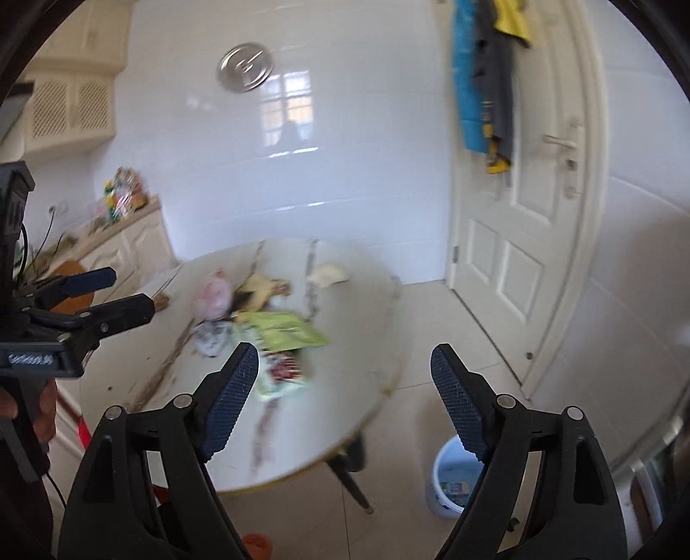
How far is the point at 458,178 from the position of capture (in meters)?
1.32

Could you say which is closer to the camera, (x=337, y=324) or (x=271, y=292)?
(x=337, y=324)

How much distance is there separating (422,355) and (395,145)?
109.6 centimetres

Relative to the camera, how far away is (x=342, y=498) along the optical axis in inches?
25.34

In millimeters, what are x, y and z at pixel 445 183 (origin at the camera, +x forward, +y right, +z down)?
(1427, 606, -555)

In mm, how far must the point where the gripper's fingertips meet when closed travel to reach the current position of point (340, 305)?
251

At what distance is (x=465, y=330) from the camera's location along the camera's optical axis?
1.29 metres

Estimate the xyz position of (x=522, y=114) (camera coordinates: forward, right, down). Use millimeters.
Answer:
(667, 655, -592)

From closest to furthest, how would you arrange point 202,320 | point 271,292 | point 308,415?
point 308,415, point 202,320, point 271,292

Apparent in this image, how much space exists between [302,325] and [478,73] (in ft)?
3.48

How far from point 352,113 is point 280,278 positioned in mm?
1147

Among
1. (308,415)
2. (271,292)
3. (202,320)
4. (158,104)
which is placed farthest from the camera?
(158,104)

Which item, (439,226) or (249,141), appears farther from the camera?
(439,226)

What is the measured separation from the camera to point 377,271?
1.501 ft

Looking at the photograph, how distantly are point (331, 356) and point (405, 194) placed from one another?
52.57 inches

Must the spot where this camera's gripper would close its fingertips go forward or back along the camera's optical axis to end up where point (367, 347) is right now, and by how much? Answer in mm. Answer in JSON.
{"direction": "forward", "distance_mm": 170}

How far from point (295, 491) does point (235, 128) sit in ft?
5.38

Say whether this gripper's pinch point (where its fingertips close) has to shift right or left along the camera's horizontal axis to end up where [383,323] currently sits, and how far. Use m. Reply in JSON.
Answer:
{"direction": "right", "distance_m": 0.051}

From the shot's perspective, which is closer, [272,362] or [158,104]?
[272,362]

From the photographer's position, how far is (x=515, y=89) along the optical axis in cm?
63.7

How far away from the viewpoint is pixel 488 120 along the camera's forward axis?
0.73 meters

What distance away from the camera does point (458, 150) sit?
1239mm

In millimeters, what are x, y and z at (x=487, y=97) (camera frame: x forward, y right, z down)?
(688, 517, -644)

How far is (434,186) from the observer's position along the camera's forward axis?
4.700 feet

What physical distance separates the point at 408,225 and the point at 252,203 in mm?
912

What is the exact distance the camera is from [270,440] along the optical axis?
201mm

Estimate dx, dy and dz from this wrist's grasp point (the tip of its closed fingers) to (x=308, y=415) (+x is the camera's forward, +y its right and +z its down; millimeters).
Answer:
(96, -33, 92)
